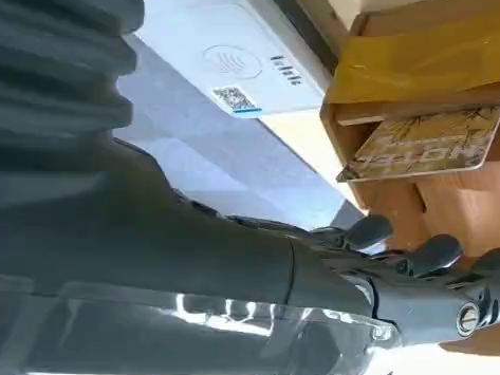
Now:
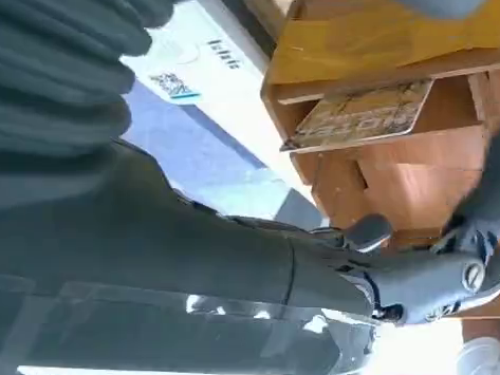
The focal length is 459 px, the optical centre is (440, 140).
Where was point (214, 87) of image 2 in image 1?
[275, 102]
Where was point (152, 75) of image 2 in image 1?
[217, 90]
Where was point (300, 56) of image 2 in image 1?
[362, 75]
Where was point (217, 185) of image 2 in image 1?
[280, 187]
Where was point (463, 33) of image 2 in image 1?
out of view
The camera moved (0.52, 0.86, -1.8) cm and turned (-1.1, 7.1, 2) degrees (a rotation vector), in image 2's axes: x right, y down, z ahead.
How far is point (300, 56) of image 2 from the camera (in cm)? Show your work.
In image 1: (362, 75)
Lens distortion: small
Without the rotation = (362, 75) rotated by (1.1, -7.1, -2) degrees = (299, 68)
Parallax in y = 68 - 56 = 12 px
Pixels from centre = 68 - 140 = -72 px
Depth = (focal length * move down - pixels from centre * move ahead) / parallax = (459 * 0.86 - (-72) * (-1.8)) / 12 = (394.74 - 129.6) / 12 = 265.14 / 12 = 22.1 cm
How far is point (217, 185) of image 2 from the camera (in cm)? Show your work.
In image 1: (280, 187)
Lens distortion: small
Without the rotation = (280, 187) rotated by (1.1, -7.1, -2) degrees = (215, 187)
Parallax in x = 215 - 217 = -2 px, too small to triangulate
Depth by eye: about 223.1 cm
